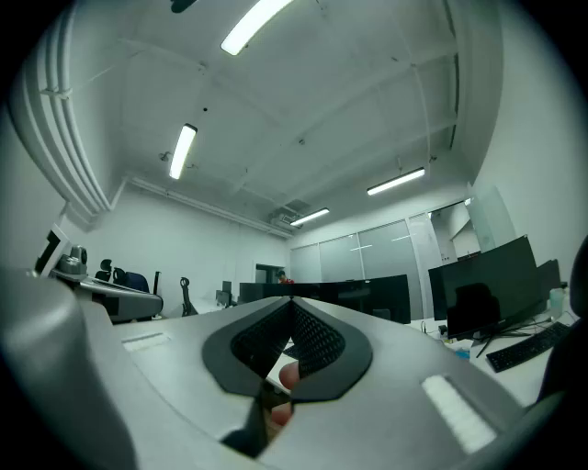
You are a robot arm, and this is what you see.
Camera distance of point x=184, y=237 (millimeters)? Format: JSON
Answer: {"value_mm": 2606}
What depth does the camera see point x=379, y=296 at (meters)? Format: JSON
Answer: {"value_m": 0.914}
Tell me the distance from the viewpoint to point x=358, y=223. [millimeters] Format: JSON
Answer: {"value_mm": 3286}
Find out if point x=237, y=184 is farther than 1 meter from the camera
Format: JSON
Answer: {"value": true}
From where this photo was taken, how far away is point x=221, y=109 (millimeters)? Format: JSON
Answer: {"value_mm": 1528}
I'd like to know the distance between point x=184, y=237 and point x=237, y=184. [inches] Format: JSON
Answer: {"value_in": 66.5}
